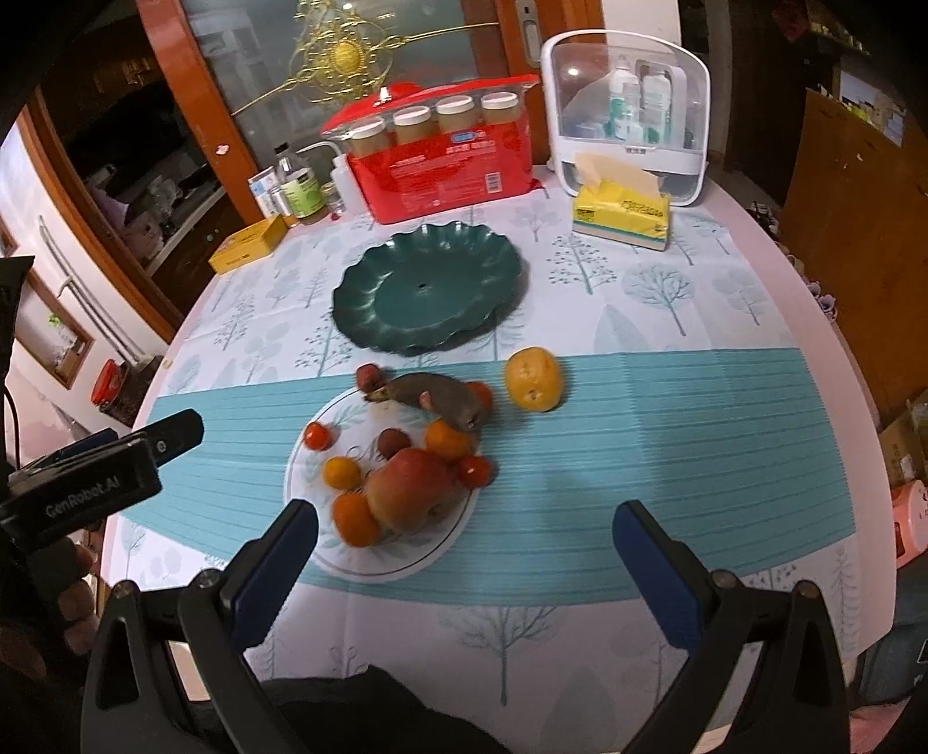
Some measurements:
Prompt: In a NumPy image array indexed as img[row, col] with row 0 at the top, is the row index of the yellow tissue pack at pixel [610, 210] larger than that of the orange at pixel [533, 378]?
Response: No

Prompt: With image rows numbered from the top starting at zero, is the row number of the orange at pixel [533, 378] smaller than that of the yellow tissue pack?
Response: No

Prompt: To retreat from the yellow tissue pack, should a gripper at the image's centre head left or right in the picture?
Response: Left

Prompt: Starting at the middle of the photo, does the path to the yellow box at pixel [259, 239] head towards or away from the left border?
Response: Towards

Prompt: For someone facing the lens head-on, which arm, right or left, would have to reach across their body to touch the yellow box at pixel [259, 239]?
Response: Left

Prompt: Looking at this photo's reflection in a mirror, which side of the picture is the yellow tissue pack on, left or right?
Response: Left

